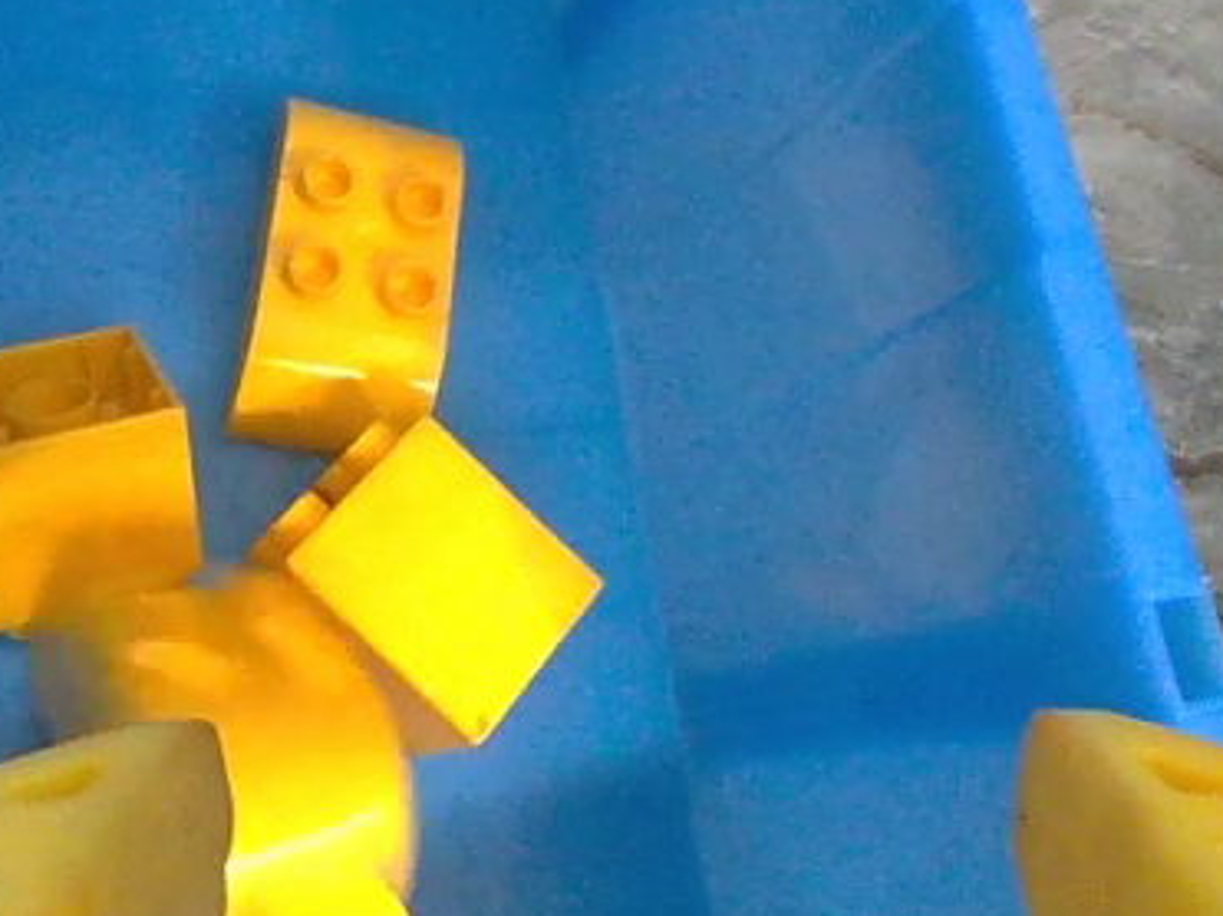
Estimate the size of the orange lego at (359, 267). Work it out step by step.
Actual size ≈ 5.8 cm
Endpoints: (324, 453), (387, 123)
Size in pixels = √((387 − 324)² + (453 − 123)²) = 336 px
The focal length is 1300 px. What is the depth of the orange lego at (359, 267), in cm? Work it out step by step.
Depth = focal length × actual size ÷ size in pixels = 1300 × 5.8 ÷ 336 = 22.4 cm
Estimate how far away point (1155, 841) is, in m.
0.071
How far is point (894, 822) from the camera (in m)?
0.184
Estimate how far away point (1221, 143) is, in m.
0.355
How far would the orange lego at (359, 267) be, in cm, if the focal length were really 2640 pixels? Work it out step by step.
Depth = focal length × actual size ÷ size in pixels = 2640 × 5.8 ÷ 336 = 45.6 cm
